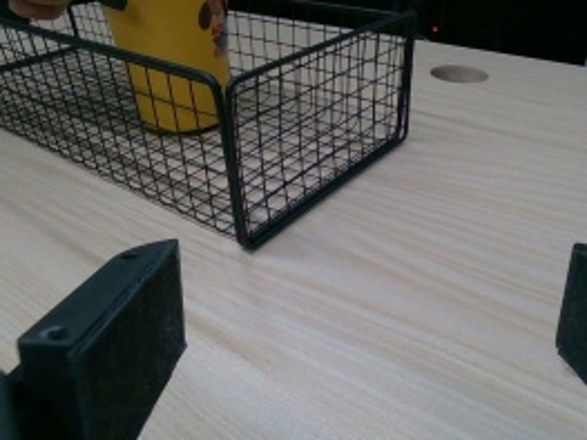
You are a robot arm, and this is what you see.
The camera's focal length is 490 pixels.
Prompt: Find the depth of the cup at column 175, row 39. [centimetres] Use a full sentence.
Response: The depth of the cup at column 175, row 39 is 27.7 centimetres.

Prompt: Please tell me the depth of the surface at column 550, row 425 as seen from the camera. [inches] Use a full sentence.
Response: The surface at column 550, row 425 is at a depth of 5.6 inches.

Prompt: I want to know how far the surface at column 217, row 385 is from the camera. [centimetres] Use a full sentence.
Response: The camera is separated from the surface at column 217, row 385 by 16.2 centimetres.

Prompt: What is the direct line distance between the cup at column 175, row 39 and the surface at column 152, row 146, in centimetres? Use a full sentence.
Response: In the real scene, the cup at column 175, row 39 and the surface at column 152, row 146 are separated by 6.8 centimetres, point to point.

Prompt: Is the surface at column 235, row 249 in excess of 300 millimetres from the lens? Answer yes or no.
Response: no

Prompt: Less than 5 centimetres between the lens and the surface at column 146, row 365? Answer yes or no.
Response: no

